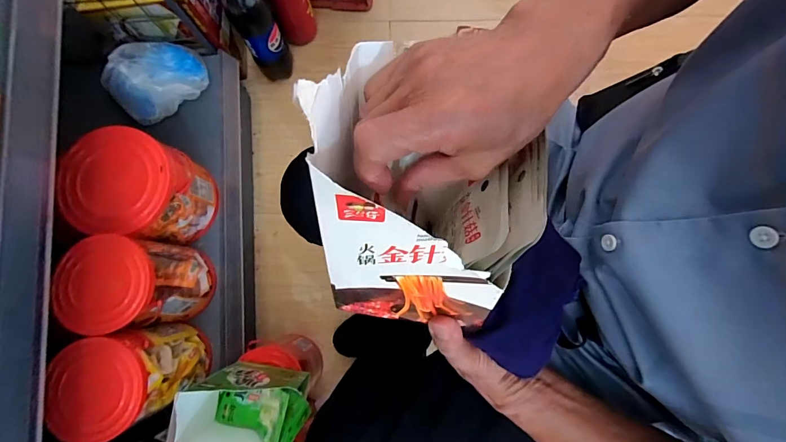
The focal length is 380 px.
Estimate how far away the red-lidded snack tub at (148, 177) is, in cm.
61.6
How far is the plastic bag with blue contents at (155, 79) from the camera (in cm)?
71.4
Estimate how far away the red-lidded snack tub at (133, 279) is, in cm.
58.4
